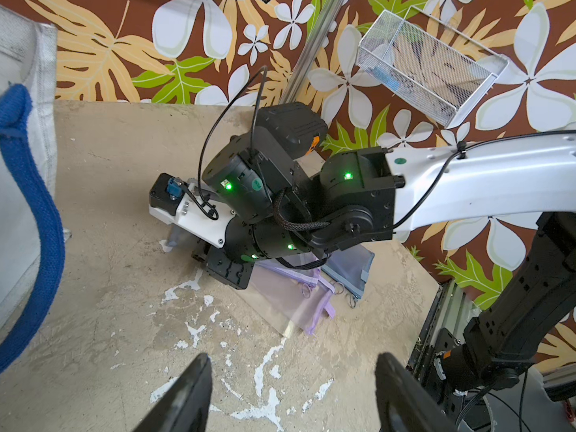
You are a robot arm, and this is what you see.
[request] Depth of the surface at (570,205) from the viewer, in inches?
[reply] Approximately 8.5in.
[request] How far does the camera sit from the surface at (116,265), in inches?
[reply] Approximately 13.6in.
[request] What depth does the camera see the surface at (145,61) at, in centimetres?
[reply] Approximately 54.1cm.
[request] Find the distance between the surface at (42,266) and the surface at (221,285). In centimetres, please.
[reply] Approximately 21.2cm.
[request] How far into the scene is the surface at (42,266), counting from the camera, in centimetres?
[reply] Approximately 21.8cm.
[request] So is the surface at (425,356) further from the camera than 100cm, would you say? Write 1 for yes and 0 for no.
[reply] 0
